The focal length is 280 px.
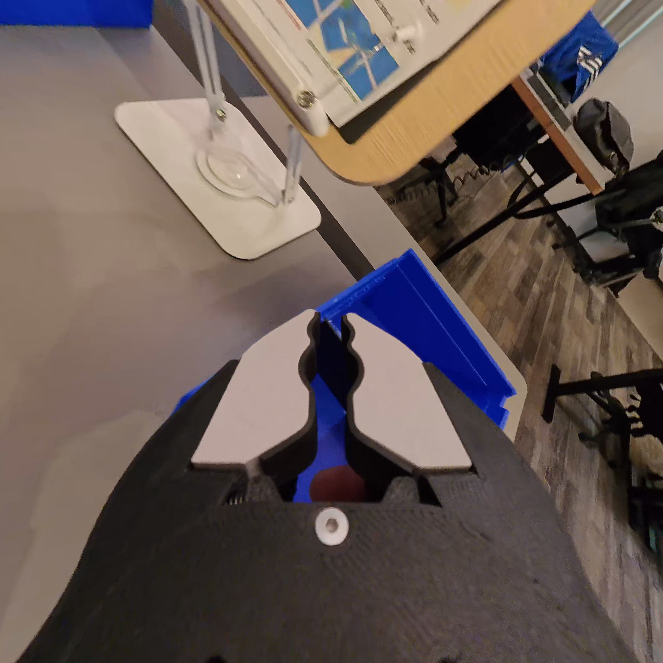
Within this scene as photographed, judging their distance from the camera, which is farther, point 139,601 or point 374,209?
point 374,209

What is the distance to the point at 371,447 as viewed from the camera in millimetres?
69

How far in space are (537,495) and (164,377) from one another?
273 millimetres

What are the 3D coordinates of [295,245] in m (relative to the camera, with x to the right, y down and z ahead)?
(-0.048, -0.117, 0.376)

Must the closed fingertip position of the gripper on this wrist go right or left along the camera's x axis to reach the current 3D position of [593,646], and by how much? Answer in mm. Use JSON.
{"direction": "right", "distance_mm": 37}

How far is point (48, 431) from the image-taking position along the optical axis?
0.20 metres

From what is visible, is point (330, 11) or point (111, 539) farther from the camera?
point (330, 11)

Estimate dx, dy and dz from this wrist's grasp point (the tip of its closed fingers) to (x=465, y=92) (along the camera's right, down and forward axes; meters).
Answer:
(0.097, -0.166, 0.057)

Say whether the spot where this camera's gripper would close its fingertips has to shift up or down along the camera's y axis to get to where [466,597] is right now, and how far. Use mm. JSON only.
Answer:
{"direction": "down", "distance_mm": 48}

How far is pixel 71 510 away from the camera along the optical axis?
19.5 centimetres

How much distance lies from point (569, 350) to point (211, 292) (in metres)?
3.16

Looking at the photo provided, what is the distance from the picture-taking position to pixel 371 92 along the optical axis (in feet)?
0.67

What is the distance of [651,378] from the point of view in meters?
1.62

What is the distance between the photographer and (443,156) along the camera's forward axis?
2.60m

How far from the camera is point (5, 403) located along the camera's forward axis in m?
0.20

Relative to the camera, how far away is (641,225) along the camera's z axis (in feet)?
9.25

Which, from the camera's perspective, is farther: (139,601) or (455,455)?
(455,455)

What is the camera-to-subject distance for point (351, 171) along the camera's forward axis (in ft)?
0.72

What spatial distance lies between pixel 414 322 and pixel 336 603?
13.59 inches

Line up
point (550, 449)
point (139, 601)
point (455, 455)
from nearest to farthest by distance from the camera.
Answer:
point (139, 601), point (455, 455), point (550, 449)

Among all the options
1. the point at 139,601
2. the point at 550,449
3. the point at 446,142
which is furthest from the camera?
the point at 446,142

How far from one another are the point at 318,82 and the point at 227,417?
247 millimetres

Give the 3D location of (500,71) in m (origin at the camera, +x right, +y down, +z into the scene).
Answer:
(0.120, -0.185, 0.198)

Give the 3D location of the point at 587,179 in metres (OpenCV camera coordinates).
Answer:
(1.005, -0.598, 1.092)

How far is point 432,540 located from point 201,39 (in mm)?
426

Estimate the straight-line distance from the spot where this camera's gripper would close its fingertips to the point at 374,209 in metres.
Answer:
0.41

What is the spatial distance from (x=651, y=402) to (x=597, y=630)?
2780 mm
